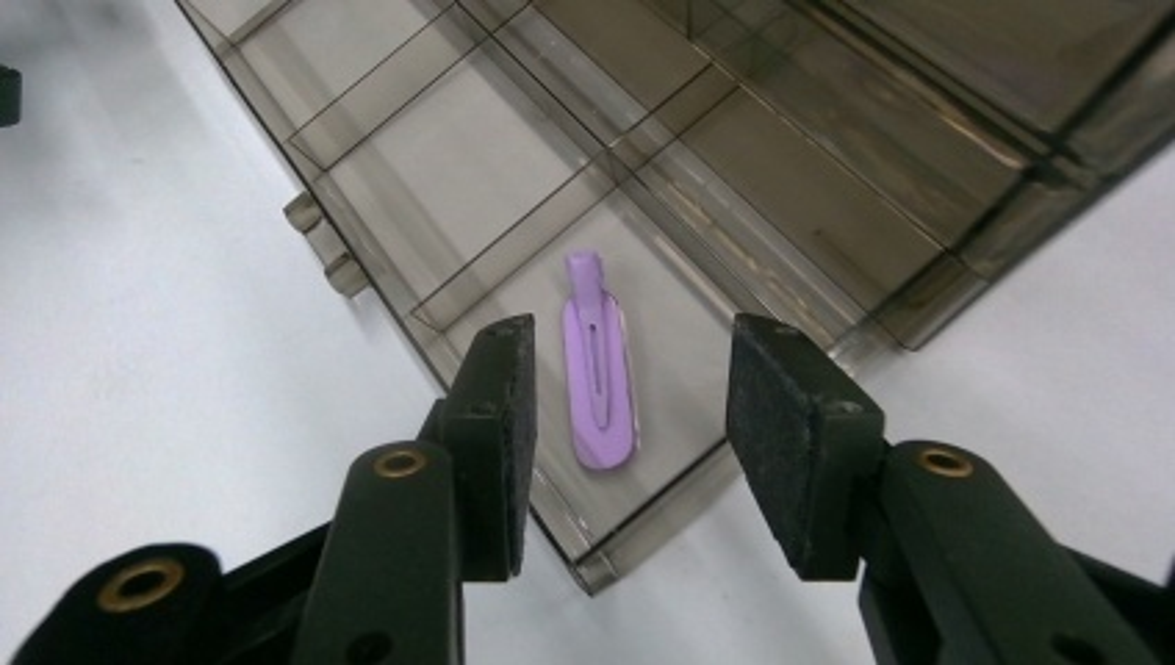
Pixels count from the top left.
Operator: Sanity check: how long is the purple hair clip near <599, 364> really? A rough figure will do. Spell it out.
Robot: five centimetres
Operator: Check whether the width of the purple hair clip near <599, 364> is under 4 centimetres.
Robot: yes
Operator: Depth estimate for the purple hair clip near <599, 364>, please. A rough figure will do. Spell it out.
Robot: fifteen centimetres
